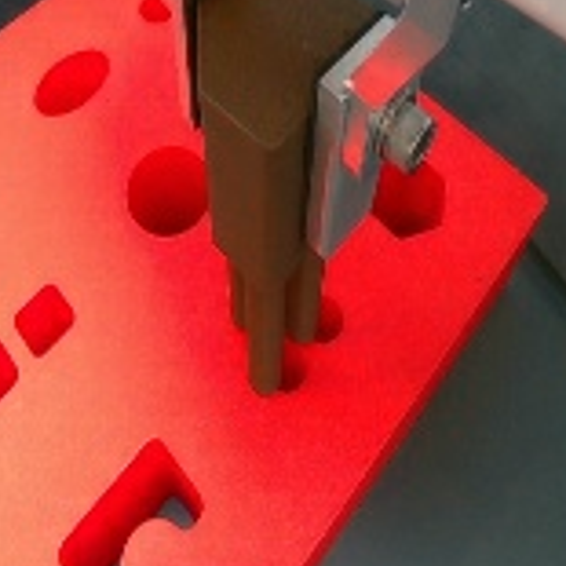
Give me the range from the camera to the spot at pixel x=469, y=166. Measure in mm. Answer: 243 mm.
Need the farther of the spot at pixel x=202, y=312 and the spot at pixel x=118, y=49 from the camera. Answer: The spot at pixel x=118, y=49.
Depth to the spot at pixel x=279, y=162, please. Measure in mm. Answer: 116 mm.
